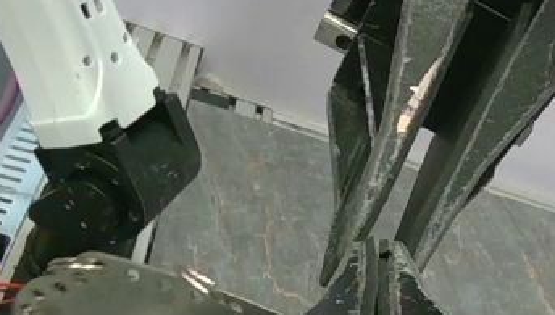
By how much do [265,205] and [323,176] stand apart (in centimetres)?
8.1

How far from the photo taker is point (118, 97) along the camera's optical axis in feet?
1.344

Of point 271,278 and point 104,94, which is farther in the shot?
point 271,278

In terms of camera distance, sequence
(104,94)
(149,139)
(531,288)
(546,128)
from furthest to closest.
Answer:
(546,128) → (531,288) → (149,139) → (104,94)

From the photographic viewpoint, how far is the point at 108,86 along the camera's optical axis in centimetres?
40.4

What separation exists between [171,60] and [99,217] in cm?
34.1

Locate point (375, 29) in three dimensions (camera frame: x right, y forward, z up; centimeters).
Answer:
(3.0, 20.9, 3.8)

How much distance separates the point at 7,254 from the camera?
1.678ft

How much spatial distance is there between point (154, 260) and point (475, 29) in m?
0.411

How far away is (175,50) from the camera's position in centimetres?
74.8

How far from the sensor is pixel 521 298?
0.654m

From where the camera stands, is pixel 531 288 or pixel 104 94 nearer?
pixel 104 94

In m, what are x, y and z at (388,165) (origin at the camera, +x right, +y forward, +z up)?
(0.028, 0.171, -0.002)

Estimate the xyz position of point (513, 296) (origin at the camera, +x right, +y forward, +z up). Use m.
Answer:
(0.230, 0.649, -0.135)

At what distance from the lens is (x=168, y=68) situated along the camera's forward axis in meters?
0.725

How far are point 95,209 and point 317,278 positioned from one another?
0.227 meters

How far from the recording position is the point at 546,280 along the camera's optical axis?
2.246 feet

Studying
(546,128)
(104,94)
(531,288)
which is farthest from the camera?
(546,128)

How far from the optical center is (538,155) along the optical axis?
2.717 feet

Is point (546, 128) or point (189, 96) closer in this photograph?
point (189, 96)

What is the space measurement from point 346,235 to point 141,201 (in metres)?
0.266

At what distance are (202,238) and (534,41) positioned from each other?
44.1 centimetres

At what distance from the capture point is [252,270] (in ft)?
1.883
